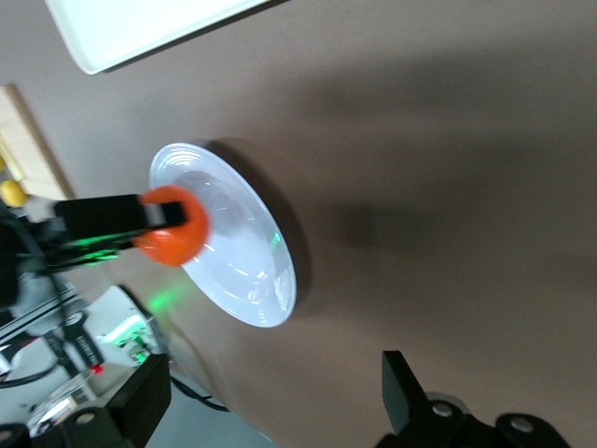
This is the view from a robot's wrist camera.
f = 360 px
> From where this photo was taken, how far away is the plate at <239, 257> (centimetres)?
The plate at <239, 257> sits about 41.0 centimetres away.
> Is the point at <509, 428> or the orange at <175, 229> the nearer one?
I'd say the point at <509, 428>.
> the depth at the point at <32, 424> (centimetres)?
Its depth is about 71.1 centimetres.
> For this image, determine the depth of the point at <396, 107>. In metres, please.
The point at <396, 107> sits about 0.225 metres away.
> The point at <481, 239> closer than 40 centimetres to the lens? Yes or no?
Yes.
